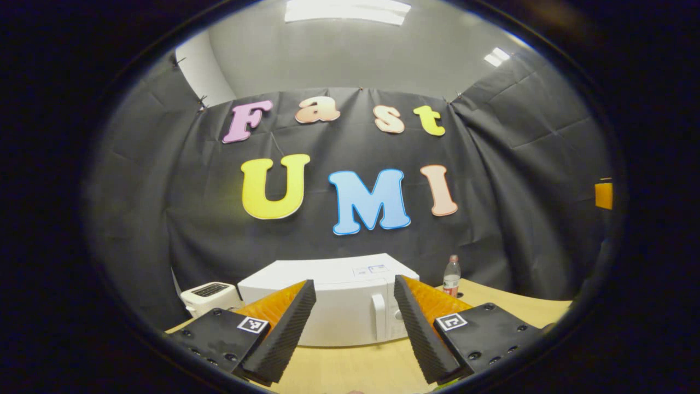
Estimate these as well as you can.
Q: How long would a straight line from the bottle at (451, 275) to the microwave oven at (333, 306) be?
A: approx. 0.439 metres
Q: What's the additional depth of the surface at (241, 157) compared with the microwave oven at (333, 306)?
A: approx. 0.431 metres
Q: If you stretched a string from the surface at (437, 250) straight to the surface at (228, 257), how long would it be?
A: approx. 1.006 metres
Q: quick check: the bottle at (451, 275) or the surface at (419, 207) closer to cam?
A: the bottle at (451, 275)
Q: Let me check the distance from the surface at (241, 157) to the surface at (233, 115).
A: approx. 0.424 metres
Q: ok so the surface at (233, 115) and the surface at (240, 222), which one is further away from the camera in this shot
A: the surface at (233, 115)
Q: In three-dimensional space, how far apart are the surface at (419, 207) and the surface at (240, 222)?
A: approx. 0.861 metres
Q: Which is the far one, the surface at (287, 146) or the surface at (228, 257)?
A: the surface at (287, 146)
